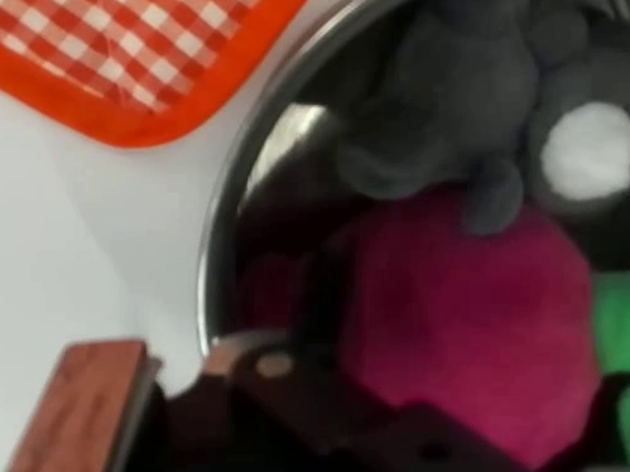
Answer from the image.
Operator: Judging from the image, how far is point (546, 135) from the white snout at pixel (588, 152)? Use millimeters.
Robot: Roughly 9 millimeters.
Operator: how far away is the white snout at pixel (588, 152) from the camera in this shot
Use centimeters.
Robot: Roughly 17.3 centimeters.
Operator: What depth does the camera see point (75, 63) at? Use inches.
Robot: Roughly 7.7 inches.
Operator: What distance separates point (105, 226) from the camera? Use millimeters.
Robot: Roughly 210 millimeters.
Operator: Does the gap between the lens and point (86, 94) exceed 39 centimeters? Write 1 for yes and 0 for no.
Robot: 0
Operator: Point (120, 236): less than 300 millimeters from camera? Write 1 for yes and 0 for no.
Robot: 1
